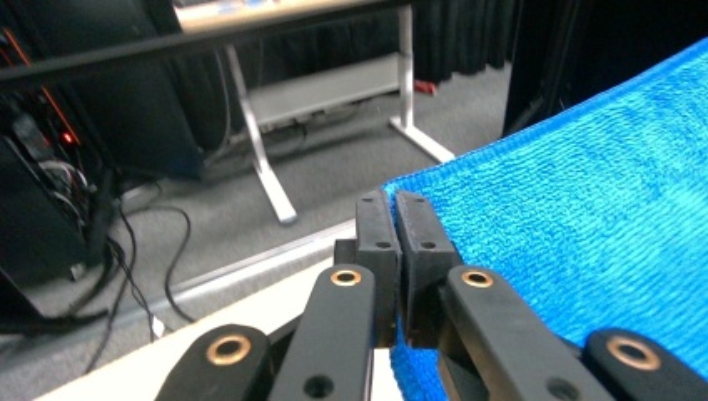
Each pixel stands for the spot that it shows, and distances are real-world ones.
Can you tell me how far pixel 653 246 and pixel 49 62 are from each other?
950mm

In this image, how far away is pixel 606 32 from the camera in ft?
3.89

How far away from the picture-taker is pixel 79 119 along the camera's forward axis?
1.50 m

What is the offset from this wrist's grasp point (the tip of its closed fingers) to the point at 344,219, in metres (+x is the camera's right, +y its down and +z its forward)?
(-0.046, 0.065, 1.289)

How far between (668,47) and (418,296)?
1.41m

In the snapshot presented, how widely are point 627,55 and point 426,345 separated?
1.46m

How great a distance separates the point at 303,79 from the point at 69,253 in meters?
1.06

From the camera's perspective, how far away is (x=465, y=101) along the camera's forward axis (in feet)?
6.88

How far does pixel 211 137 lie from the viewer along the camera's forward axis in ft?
6.00

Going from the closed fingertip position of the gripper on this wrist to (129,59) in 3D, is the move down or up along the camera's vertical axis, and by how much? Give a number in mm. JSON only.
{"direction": "up", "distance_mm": 293}

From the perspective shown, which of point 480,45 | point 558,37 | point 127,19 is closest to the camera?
point 127,19

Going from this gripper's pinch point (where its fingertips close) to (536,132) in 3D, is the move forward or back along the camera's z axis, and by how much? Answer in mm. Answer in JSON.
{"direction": "forward", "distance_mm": 72}

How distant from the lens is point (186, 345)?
33.8 cm

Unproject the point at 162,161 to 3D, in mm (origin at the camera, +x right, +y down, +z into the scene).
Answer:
(-775, -160, 1460)

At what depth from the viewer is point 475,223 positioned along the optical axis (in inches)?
6.72

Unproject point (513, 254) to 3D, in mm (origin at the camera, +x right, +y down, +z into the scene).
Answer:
(74, 25, 168)

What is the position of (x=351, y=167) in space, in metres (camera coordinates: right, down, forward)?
(-0.013, -0.150, 1.659)

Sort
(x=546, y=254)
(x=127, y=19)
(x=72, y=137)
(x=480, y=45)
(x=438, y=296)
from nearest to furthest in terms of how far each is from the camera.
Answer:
(x=438, y=296) < (x=546, y=254) < (x=127, y=19) < (x=72, y=137) < (x=480, y=45)

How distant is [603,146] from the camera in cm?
18.3

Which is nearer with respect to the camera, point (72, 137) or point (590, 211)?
point (590, 211)

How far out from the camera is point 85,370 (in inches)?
39.95

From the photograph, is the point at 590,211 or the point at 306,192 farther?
the point at 306,192

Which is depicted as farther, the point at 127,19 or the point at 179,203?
the point at 179,203

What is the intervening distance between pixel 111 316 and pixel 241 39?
0.95 metres

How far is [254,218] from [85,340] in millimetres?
654

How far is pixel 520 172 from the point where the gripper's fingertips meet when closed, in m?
0.10

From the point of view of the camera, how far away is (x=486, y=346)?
0.184ft
